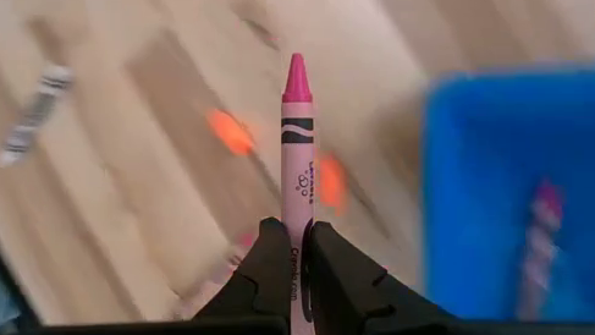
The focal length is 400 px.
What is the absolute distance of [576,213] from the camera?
0.547 ft

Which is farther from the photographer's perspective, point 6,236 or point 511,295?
point 6,236

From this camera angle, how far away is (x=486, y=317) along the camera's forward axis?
0.183m

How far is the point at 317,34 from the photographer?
0.187 meters

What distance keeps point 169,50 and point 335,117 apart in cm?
9.9

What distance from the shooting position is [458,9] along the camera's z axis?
0.554ft

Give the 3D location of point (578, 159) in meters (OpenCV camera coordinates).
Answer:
(0.111, -0.003, 0.164)

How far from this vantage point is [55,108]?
243mm

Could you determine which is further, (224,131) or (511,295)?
(224,131)

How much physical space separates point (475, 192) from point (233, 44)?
0.439ft

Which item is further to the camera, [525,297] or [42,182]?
[42,182]

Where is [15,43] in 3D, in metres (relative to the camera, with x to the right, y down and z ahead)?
(-0.185, -0.081, 0.244)

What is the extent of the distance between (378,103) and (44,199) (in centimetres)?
23.2

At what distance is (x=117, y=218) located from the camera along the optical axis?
0.801 ft

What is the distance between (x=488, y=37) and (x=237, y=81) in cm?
11.5

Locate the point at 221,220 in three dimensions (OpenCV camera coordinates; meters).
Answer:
(-0.043, 0.030, 0.221)

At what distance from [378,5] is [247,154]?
0.095 meters

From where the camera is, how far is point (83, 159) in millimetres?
244

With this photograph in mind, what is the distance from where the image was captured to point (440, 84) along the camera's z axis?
163 millimetres

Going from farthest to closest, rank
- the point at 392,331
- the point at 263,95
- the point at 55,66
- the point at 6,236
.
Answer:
the point at 6,236
the point at 55,66
the point at 263,95
the point at 392,331

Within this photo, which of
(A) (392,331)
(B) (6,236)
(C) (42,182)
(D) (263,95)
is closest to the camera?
(A) (392,331)

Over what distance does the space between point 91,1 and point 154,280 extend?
172 mm

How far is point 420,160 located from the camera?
0.184m
